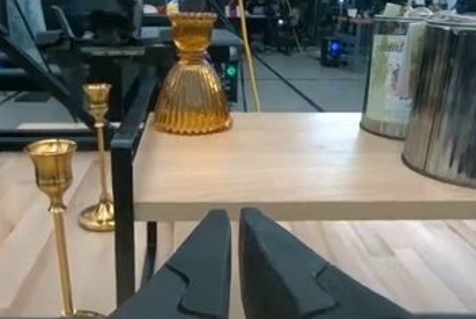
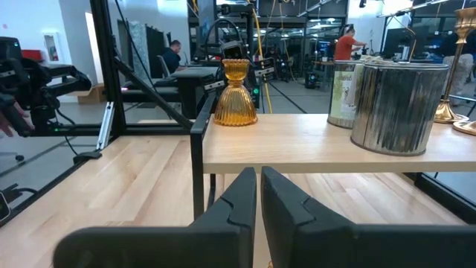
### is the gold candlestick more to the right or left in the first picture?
left

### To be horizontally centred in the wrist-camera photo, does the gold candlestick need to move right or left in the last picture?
left

